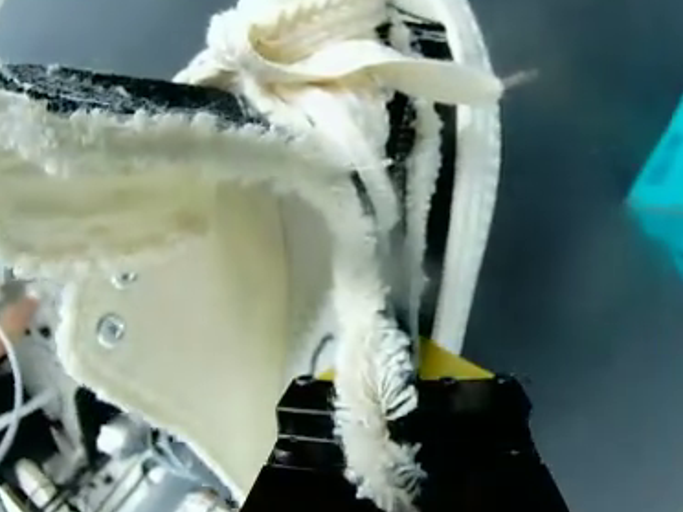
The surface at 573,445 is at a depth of 27.7 cm.
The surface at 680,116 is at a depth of 19.9 cm.
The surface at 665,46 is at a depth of 19.9 cm.
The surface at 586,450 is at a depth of 27.6 cm.
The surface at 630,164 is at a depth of 22.7 cm.
